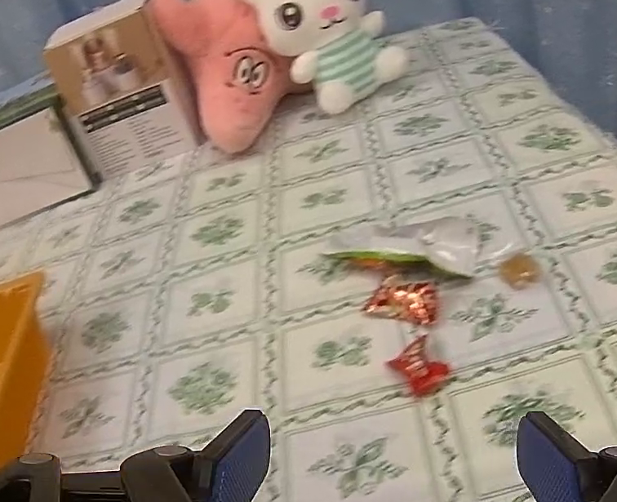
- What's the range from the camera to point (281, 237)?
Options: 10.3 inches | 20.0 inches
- 20.0 inches
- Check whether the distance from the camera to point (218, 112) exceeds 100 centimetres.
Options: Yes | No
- No
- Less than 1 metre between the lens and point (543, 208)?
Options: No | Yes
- Yes
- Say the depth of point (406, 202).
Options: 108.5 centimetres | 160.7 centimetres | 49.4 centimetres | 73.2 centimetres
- 49.4 centimetres
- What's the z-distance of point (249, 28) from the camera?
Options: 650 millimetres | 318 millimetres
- 650 millimetres
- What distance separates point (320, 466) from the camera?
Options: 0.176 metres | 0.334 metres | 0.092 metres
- 0.334 metres
